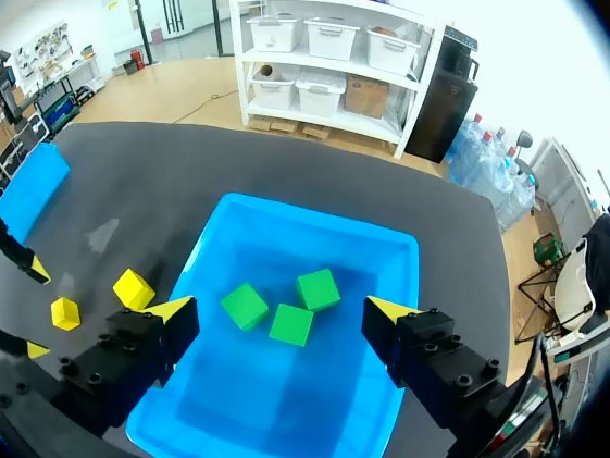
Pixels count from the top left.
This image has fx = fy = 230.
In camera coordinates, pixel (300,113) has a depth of 1.34 m.
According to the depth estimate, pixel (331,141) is 1.42 m from the camera.
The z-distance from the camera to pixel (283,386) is 0.17 m.
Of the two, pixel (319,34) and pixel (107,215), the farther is pixel (319,34).
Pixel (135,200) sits 0.26 m from the camera.
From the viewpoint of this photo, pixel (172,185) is 0.28 m away.
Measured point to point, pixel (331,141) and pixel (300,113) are 0.27 m apart.
